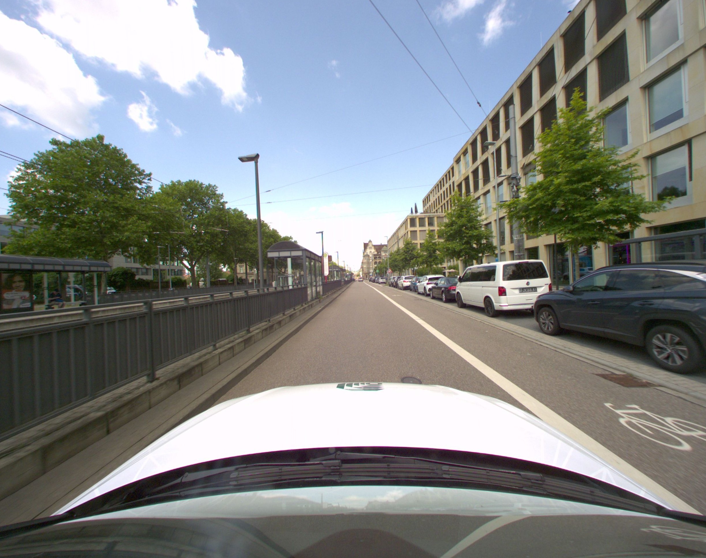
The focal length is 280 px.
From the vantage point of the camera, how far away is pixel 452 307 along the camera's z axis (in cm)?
1338

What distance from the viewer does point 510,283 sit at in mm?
9196

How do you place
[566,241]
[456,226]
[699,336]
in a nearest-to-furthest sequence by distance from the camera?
[699,336], [566,241], [456,226]

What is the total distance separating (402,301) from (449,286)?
349cm

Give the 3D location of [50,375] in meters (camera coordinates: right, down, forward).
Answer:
(-2.44, 0.77, 2.28)

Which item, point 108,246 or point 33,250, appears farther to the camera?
point 108,246

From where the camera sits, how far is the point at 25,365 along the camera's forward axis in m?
2.11

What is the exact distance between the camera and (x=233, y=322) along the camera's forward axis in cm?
548

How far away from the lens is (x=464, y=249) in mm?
22219

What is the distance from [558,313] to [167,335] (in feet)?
25.3

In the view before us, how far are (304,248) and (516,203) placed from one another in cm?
1016

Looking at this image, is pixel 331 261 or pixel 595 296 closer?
pixel 595 296

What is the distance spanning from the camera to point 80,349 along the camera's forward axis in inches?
99.8

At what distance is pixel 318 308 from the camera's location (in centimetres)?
1332

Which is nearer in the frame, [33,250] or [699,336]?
[699,336]

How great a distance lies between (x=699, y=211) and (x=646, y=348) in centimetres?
1409

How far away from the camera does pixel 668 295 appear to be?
4.19 meters

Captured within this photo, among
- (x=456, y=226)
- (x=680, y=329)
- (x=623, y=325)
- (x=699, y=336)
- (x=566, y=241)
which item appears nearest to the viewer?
(x=699, y=336)

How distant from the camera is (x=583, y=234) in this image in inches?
427

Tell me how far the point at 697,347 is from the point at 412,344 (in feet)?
14.3

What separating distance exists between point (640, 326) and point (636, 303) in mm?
375

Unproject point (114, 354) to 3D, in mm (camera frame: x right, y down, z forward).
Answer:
(-2428, 761, 2869)

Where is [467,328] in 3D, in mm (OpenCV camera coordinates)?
(3391, 1440, 8226)
